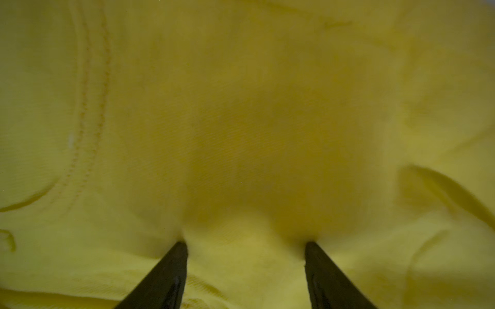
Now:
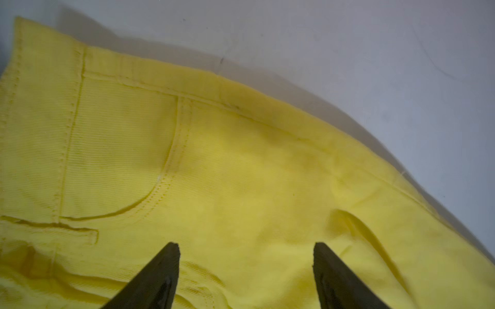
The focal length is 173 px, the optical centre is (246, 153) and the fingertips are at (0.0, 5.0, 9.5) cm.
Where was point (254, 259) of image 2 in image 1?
[269, 258]
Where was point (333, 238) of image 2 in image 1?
[412, 220]
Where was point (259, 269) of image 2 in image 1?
[277, 273]
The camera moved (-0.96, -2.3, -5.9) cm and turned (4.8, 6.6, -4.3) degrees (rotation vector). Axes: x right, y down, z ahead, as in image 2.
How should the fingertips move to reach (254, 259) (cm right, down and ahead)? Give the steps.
Same point in image 1: (269, 258)
Lens distortion: small, but non-square pixels can throw off triangulation
Estimated depth ≈ 15.2 cm
Right of the camera ≈ 0.7 cm
Down from the camera ≈ 8.7 cm
Offset = (right, down, depth) - fingertips = (0.7, 8.7, 15.2) - (0.0, 5.0, 9.5) = (0.7, 3.7, 5.7) cm
Would the fingertips close on that exact spot? no
